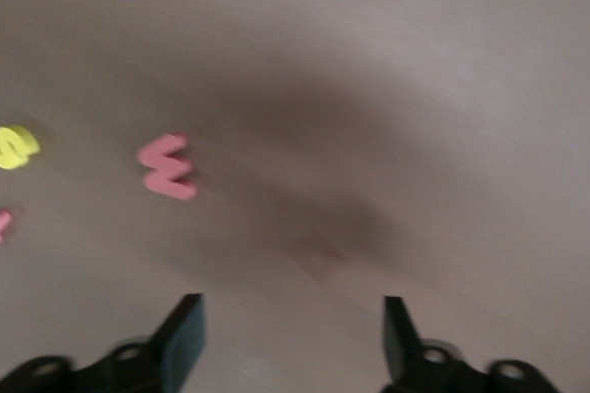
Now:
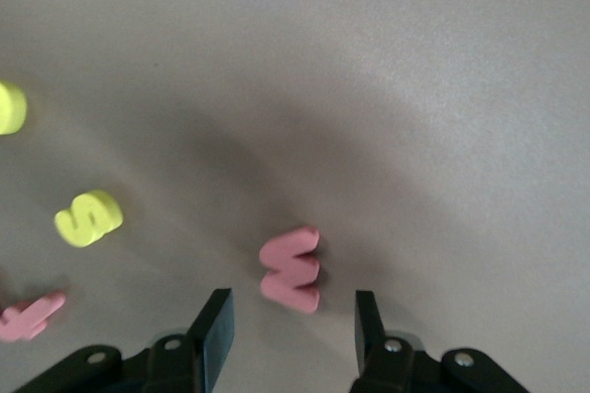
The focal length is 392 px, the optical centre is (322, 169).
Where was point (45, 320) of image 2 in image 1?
[0, 235]
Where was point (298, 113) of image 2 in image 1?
[148, 41]
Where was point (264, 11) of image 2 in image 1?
out of view
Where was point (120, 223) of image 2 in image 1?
[36, 148]
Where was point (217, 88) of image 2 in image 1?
[84, 29]
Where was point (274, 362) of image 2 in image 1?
[171, 243]
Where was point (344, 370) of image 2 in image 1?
[223, 244]
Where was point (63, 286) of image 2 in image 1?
[5, 204]
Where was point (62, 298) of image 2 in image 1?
[7, 215]
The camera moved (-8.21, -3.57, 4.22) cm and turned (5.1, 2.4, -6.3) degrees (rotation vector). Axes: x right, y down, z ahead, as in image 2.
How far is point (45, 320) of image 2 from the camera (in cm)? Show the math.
Match in image 1: (0, 235)
Lens distortion: small
Without the rotation = (0, 235) rotated by (-5.1, -2.4, 6.3) degrees = (-41, 236)
Parallax in x = -41 - 45 = -86 px
Pixels from centre = -41 - 322 = -363 px
Depth = (focal length * move right - pixels from centre * move ahead) / parallax = (392 * (-8.21) - (-363) * 4.22) / (-86) = (-3218.32 - (-1531.86)) / (-86) = -1686.46 / (-86) = 19.6 cm
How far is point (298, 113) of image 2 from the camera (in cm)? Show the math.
Match in image 1: (148, 41)
Lens distortion: small
Without the rotation = (148, 41) rotated by (-5.1, -2.4, 6.3) degrees = (146, 58)
Parallax in x = 146 - 298 = -152 px
Pixels from centre = 146 - 322 = -176 px
Depth = (focal length * move right - pixels from centre * move ahead) / parallax = (392 * (-8.21) - (-176) * 4.22) / (-152) = (-3218.32 - (-742.72)) / (-152) = -2475.6 / (-152) = 16.3 cm
